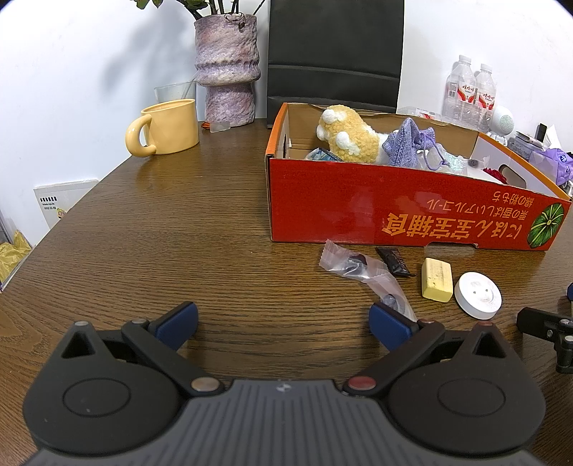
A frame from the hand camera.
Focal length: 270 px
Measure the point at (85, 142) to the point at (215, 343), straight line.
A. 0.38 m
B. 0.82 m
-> B.
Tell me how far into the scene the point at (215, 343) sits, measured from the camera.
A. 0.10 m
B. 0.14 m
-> B.
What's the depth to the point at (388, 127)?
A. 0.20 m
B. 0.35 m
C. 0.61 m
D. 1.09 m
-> B.
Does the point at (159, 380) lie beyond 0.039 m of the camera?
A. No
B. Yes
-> B.
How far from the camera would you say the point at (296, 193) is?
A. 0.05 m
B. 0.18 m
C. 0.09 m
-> B.
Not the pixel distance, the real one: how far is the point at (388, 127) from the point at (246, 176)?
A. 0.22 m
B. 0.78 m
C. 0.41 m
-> A.
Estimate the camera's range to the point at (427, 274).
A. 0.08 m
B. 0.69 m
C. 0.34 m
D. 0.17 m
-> D.
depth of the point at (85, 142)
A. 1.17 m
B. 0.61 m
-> B.
